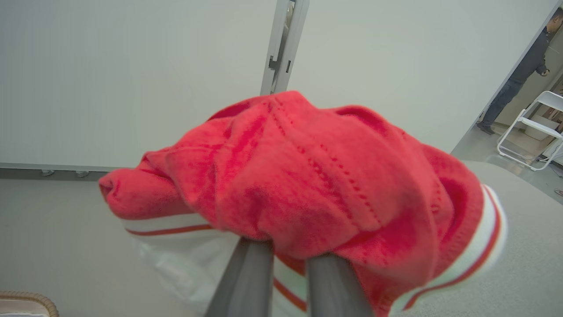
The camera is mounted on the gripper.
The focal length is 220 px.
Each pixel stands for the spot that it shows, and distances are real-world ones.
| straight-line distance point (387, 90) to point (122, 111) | 34.0 inches |
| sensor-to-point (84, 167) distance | 27.5 inches |
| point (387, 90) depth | 30.5 inches |
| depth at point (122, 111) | 23.9 inches |
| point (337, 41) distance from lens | 25.2 inches |
